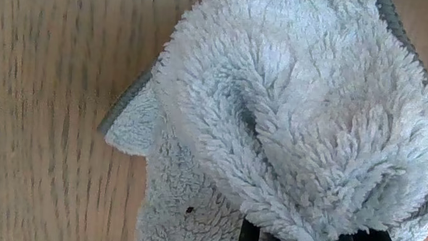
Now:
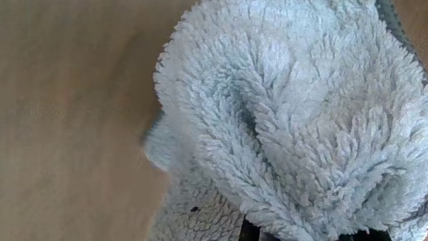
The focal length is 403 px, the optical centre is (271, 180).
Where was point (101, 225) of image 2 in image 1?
out of view
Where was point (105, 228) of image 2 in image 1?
out of view
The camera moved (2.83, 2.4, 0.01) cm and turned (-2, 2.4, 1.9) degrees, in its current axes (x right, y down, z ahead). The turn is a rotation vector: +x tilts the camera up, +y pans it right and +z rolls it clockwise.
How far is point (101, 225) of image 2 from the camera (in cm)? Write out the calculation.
Match in image 1: out of view, so can't triangulate
Estimated depth ≈ 23.3 cm
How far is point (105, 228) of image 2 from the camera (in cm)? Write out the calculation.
Match in image 1: out of view, so can't triangulate
Estimated depth ≈ 23.5 cm
